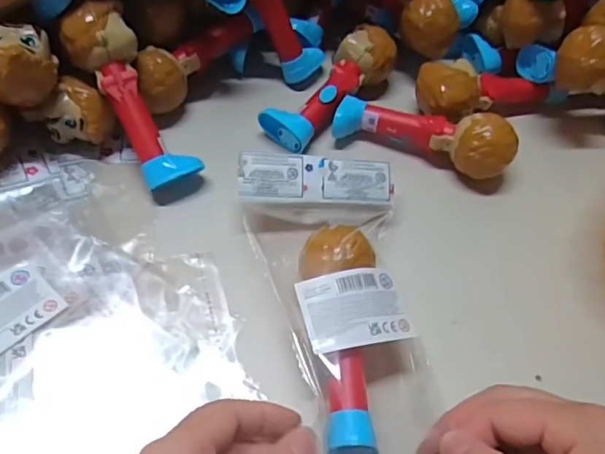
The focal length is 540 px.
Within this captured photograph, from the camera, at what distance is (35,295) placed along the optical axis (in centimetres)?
29.5

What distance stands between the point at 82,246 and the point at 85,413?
9.9 centimetres

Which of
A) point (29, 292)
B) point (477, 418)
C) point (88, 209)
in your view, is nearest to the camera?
point (477, 418)

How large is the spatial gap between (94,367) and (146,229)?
0.298ft

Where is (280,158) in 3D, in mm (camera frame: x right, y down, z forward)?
(-13, -42, 327)

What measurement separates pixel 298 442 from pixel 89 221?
190 millimetres

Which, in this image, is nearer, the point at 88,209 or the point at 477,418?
the point at 477,418

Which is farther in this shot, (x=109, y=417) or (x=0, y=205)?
(x=0, y=205)

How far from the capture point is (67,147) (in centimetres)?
36.0

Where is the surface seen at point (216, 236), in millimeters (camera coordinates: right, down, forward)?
(-54, 6, 337)

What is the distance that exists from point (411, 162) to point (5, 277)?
0.270 metres

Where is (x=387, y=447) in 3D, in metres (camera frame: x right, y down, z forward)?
(0.044, 0.114, 0.278)

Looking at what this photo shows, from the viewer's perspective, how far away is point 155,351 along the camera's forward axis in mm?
293

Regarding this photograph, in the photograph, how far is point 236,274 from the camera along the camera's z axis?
0.321m

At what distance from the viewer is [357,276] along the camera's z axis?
0.922 ft

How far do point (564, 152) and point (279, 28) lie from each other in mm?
235

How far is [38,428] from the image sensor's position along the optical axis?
26.0cm

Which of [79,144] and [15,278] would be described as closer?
[15,278]

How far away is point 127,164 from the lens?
366 millimetres

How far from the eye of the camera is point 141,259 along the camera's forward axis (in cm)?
32.1

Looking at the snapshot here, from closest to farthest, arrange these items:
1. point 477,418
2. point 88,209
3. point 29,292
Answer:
point 477,418
point 29,292
point 88,209

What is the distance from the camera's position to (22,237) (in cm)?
31.5

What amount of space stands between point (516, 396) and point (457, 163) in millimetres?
171
